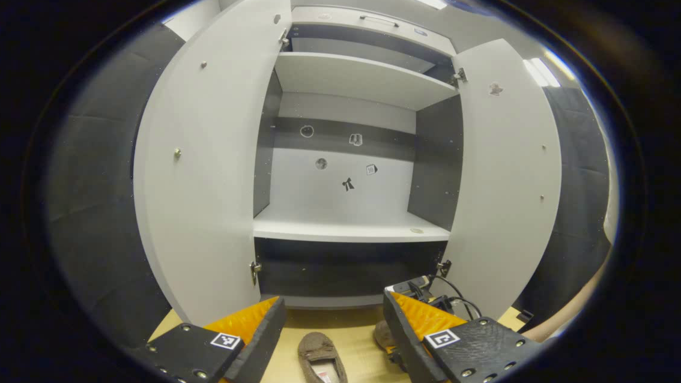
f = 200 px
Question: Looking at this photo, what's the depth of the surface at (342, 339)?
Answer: 39.7 centimetres.

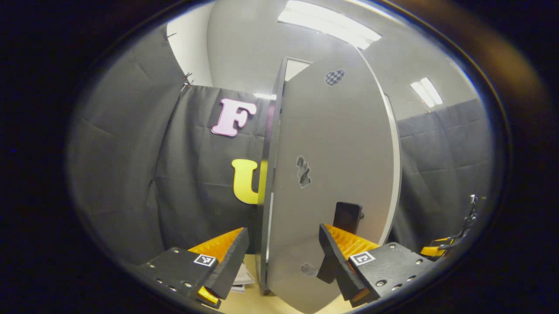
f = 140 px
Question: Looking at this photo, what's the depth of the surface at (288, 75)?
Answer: 41.3 centimetres.

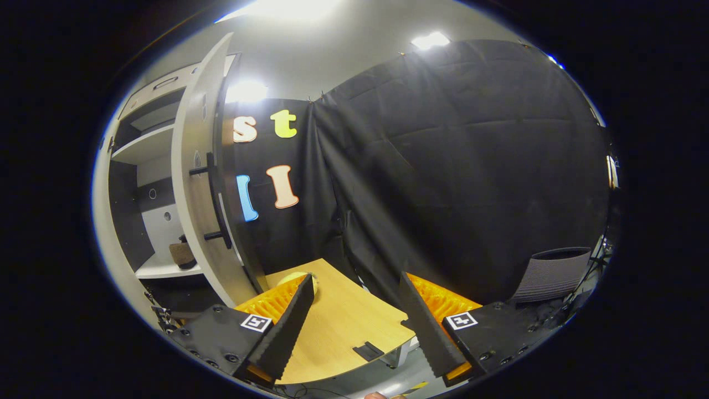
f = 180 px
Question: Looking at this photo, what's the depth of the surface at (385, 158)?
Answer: 84.1 centimetres.

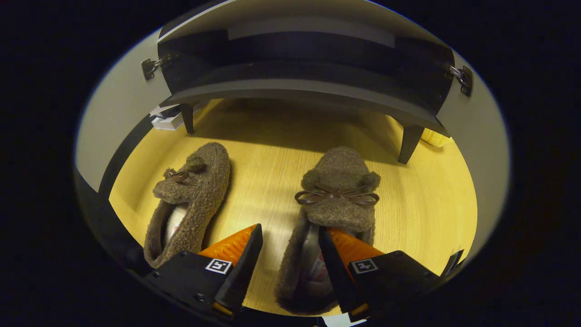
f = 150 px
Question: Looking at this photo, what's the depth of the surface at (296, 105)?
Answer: 33.2 centimetres.

